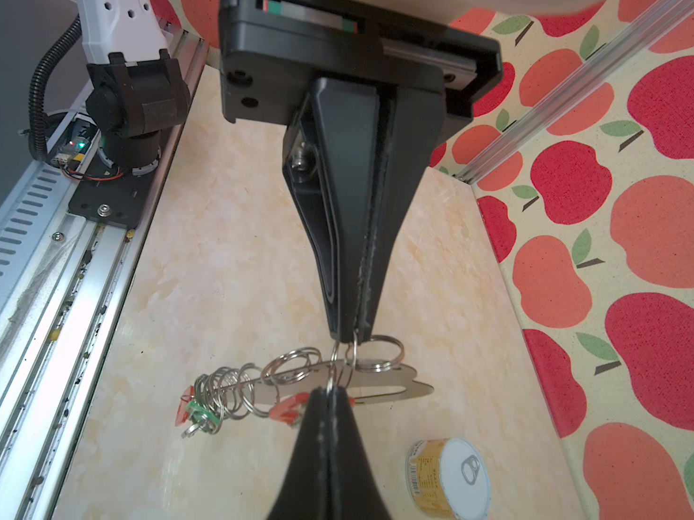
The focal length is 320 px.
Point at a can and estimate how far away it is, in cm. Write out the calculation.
Location: (449, 483)
Edges: (406, 479), (488, 479)
Size in the image = 488 - 406 = 82 px
True size ~ 9.4 cm
Depth = focal length * true size / size in the image = 320 * 9.4 / 82 = 36.7 cm
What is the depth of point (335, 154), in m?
0.097
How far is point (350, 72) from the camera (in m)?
0.095
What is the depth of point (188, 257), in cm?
39.7
